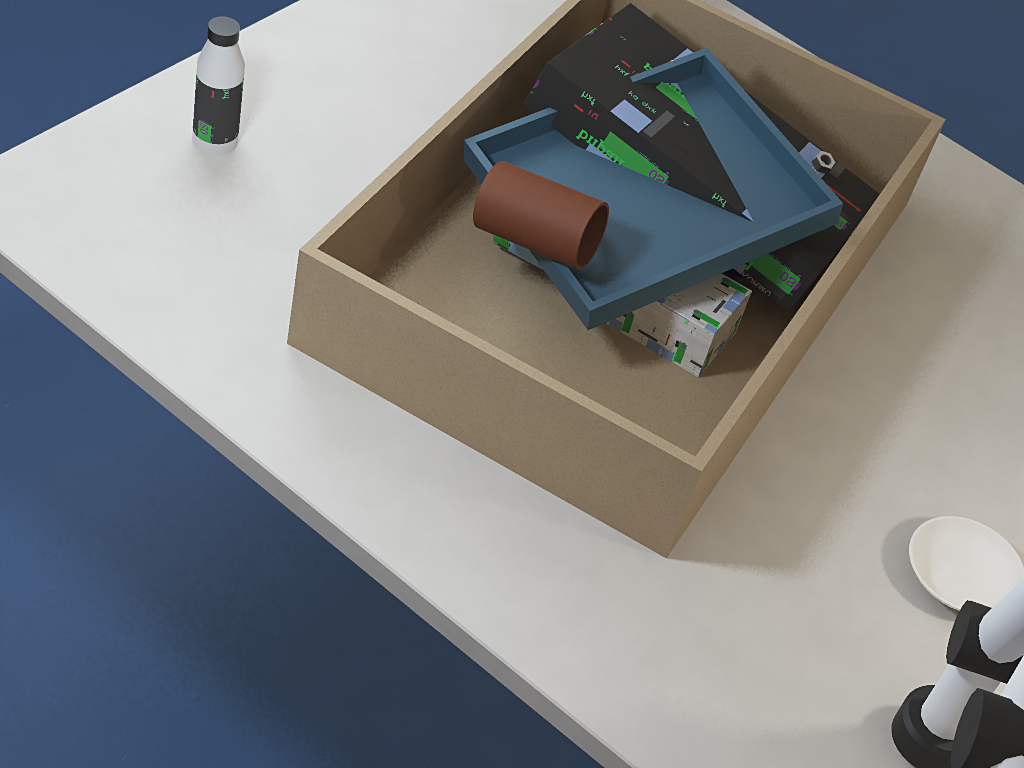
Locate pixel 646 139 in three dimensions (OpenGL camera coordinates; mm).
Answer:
(129, 235, -1749)

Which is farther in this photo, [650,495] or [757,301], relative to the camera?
[757,301]

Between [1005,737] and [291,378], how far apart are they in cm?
79.2

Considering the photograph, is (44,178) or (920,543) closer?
(920,543)

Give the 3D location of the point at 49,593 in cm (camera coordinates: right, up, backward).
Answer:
(-56.1, -25.4, -220.7)

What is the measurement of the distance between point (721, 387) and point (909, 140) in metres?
0.384

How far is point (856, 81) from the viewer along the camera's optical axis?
1.902 metres

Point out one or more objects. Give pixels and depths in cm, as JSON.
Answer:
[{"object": "mug", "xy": [540, 215], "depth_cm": 163.4}, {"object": "bottle", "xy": [219, 89], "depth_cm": 176.3}]

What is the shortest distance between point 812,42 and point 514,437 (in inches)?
74.74

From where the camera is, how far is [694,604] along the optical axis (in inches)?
61.14

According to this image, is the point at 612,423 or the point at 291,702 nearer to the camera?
the point at 612,423

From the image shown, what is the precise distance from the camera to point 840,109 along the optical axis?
1930 millimetres

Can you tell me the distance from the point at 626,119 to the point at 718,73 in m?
0.130

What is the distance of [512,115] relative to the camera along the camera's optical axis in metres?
1.898

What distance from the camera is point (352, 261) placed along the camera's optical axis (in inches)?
66.32

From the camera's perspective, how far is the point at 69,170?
177.2cm

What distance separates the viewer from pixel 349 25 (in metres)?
2.007

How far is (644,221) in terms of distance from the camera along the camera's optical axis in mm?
1733
